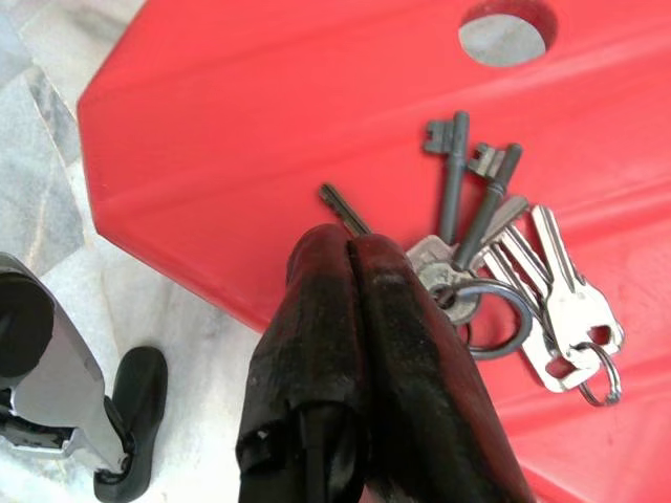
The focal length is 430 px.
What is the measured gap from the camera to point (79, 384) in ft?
1.225

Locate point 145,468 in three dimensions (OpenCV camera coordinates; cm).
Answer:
(-23.1, 29.0, 53.6)

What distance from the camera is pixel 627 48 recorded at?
0.142 m

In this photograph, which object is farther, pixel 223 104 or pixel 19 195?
pixel 19 195

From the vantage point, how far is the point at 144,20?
0.539 ft

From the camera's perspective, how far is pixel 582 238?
13.0cm

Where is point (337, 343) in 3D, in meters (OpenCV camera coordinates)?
(0.001, 0.014, 0.057)

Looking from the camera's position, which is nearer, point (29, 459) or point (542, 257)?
point (542, 257)

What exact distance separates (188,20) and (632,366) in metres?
0.190

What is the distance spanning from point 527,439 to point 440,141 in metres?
0.094

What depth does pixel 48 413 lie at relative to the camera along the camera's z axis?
0.342m

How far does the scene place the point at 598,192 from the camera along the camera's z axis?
5.26 inches

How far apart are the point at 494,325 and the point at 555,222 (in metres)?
0.036

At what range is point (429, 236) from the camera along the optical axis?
0.417ft

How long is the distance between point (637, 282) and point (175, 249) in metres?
0.147

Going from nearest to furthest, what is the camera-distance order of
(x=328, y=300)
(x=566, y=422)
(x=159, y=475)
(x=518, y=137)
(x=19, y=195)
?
(x=328, y=300) < (x=566, y=422) < (x=518, y=137) < (x=159, y=475) < (x=19, y=195)

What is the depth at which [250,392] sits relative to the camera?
5.9 centimetres
